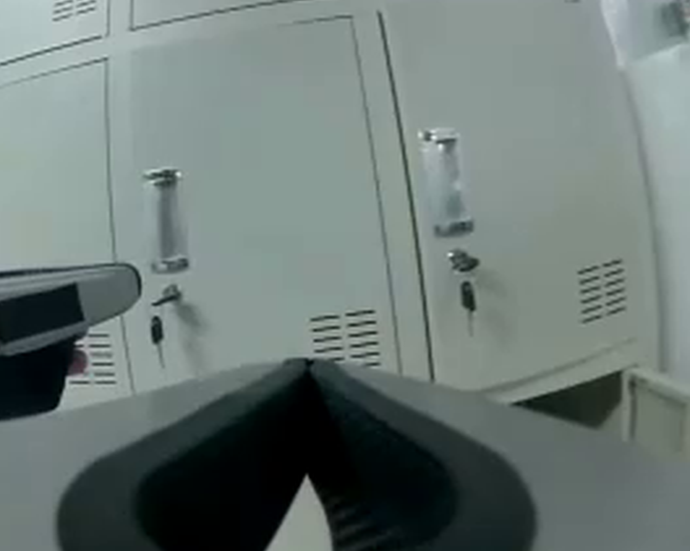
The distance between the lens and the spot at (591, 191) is 40.4 centimeters.
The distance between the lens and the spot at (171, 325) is 40.5 centimeters.
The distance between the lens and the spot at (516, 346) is 42.0 centimeters.
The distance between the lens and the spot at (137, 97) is 37.0 centimeters.
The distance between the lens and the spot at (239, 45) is 36.7 centimeters.
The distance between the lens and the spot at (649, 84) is 38.0 centimeters.
